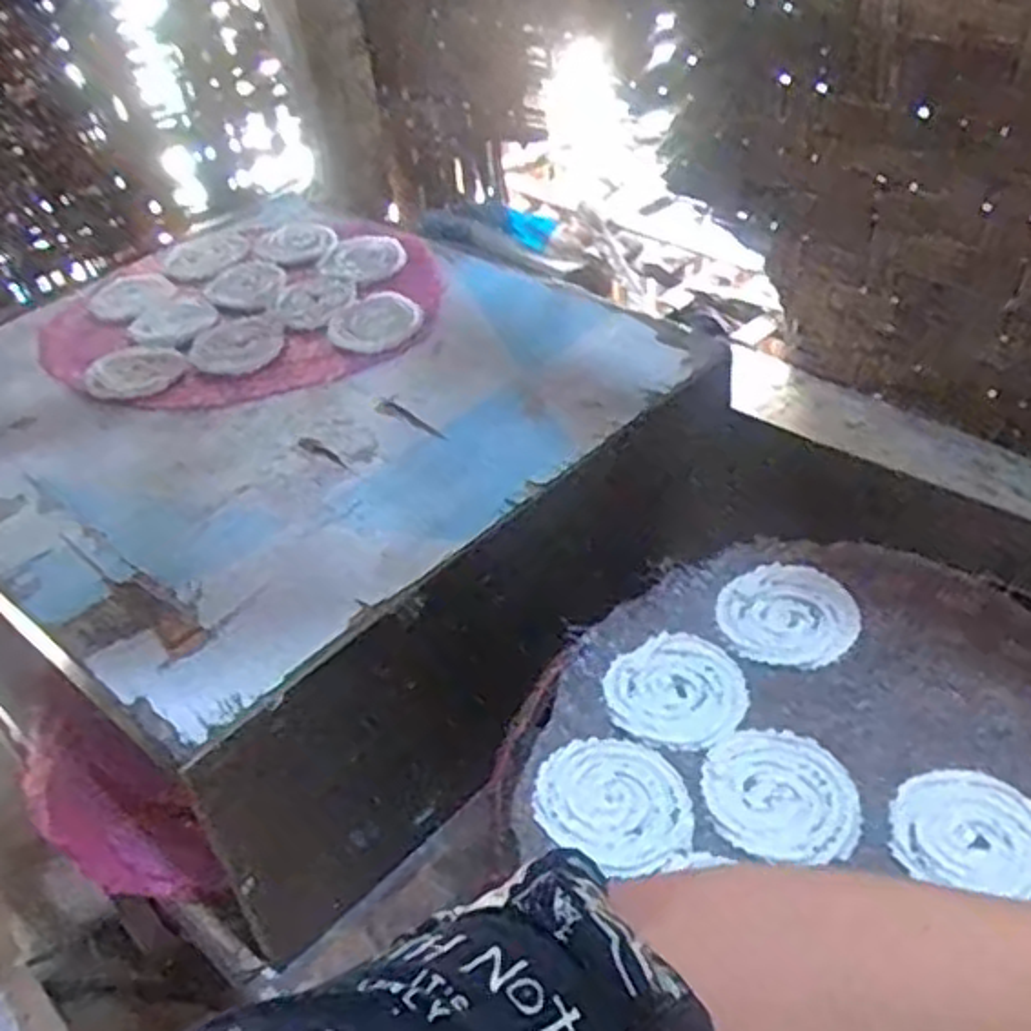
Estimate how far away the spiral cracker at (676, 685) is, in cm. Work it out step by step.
Opposite edges: (602, 693), (749, 694)
Physical size ≈ 8.6 cm
Size in the image = √((749 − 602)² + (694 − 693)²) = 147 px
Focal length ≈ 1020 px
Distance = focal length × physical size ÷ size in the image = 1020 × 8.6 ÷ 147 = 59.7 cm
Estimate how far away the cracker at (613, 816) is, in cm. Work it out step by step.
Opposite edges: (531, 807), (692, 807)
Physical size ≈ 8.5 cm
Size in the image = 692 − 531 = 161 px
Distance = focal length × physical size ÷ size in the image = 1020 × 8.5 ÷ 161 = 53.9 cm
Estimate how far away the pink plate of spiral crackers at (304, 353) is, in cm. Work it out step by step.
Opposite edges: (53, 379), (436, 261)
Physical size ≈ 37.5 cm
Size in the image = √((436 − 53)² + (379 − 261)²) = 401 px
Distance = focal length × physical size ÷ size in the image = 1020 × 37.5 ÷ 401 = 95.4 cm
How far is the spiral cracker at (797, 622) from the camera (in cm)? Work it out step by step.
Opposite edges: (714, 616), (861, 616)
Physical size ≈ 9.1 cm
Size in the image = 861 − 714 = 147 px
Distance = focal length × physical size ÷ size in the image = 1020 × 9.1 ÷ 147 = 63.1 cm
